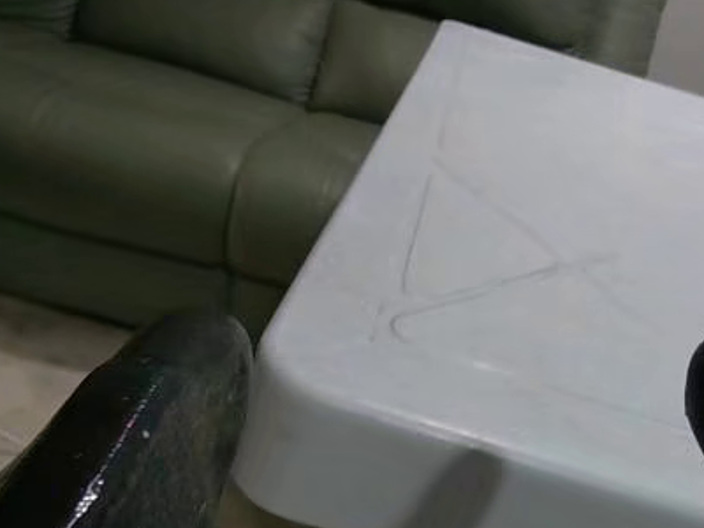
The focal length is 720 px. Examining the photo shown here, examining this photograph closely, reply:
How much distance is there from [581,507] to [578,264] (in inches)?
5.88

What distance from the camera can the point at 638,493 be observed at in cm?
18.1

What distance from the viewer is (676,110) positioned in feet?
2.350

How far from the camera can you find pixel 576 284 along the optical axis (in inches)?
11.43

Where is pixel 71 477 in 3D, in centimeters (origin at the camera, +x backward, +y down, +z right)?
(-6.4, 1.9, -2.4)

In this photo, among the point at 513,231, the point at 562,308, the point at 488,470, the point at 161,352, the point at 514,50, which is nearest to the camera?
the point at 161,352

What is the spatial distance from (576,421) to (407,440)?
5.7cm

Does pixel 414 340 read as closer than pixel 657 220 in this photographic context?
Yes

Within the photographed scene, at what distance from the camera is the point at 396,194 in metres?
0.327

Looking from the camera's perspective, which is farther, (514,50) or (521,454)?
(514,50)

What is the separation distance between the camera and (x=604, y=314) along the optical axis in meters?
0.272

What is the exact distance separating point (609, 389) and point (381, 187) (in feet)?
0.479

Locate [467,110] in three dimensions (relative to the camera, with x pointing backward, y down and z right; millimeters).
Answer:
(-504, -109, 82)

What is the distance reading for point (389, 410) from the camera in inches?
7.26

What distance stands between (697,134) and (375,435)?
596mm

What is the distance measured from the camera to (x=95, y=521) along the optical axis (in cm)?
6.2

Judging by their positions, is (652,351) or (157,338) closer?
(157,338)

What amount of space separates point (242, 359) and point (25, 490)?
38 mm

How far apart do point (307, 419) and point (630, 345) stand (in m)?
0.135

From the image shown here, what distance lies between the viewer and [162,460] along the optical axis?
7.1 cm

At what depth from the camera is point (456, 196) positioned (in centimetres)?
34.6

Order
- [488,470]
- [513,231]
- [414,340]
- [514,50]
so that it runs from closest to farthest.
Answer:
[488,470]
[414,340]
[513,231]
[514,50]

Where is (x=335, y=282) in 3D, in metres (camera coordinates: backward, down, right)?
(-0.238, 0.006, -0.005)
